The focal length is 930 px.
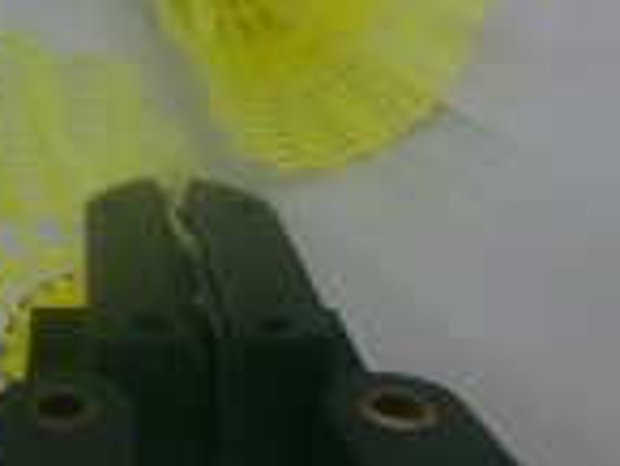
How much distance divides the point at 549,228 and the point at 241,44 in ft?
0.25

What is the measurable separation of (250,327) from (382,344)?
9.4 cm

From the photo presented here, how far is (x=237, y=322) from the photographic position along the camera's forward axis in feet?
0.27

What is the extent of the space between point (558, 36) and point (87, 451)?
0.19 metres

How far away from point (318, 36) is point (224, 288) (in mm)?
140

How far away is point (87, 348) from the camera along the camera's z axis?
8.1 cm

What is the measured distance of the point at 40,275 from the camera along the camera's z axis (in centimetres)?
17.2

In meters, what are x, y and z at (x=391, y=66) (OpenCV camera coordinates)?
(0.017, -0.037, 0.213)

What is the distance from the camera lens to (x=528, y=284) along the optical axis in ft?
0.61

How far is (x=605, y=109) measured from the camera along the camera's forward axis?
8.52 inches

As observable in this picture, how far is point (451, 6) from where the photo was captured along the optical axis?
0.674 ft

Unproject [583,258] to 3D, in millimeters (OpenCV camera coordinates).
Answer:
(49, 5, 189)

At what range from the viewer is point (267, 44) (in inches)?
8.55

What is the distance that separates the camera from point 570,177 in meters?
0.20

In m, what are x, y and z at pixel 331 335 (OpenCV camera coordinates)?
(0.001, 0.009, 0.084)

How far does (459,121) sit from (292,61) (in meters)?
0.04

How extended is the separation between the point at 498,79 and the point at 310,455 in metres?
0.16

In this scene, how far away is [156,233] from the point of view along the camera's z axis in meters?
0.10
